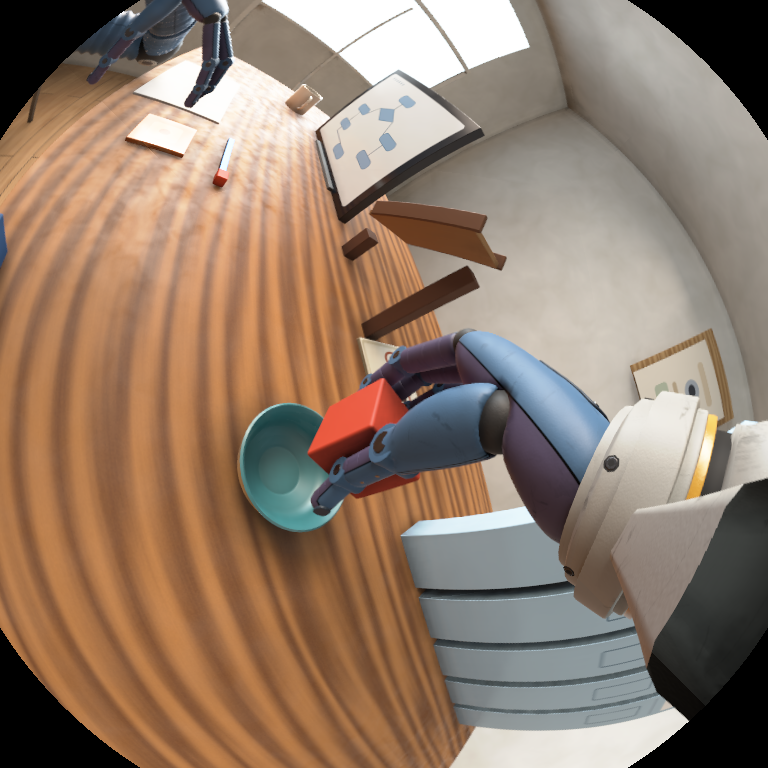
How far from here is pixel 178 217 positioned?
227 mm

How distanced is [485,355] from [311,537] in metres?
0.26

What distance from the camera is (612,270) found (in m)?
1.63

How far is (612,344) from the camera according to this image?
5.495 ft

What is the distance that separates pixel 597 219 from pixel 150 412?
302.6 cm

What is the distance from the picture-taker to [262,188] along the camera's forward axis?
1.210 feet

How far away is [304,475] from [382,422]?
167mm

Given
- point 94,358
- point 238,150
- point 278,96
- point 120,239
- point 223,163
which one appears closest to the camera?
point 94,358

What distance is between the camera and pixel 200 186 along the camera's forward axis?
26.0 centimetres

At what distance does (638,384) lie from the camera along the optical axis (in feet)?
4.82

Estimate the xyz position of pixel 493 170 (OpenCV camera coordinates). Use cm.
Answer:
(120.2, -234.4, 220.0)

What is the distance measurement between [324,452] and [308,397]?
185 mm

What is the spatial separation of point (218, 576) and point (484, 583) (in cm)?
32.3

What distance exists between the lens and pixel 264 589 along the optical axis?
0.623 feet

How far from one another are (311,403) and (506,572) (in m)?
0.34

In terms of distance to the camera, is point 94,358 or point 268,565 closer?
point 94,358

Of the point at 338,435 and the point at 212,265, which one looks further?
the point at 212,265

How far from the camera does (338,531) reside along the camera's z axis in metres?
0.29

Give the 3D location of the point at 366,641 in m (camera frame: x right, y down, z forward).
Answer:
(-0.022, 0.327, 0.239)

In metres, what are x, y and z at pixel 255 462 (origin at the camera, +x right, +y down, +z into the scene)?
(-0.121, 0.074, 0.232)

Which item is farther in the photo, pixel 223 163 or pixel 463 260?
pixel 463 260

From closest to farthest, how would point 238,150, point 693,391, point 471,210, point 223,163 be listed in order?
1. point 223,163
2. point 238,150
3. point 693,391
4. point 471,210

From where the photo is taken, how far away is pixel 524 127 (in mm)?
1904
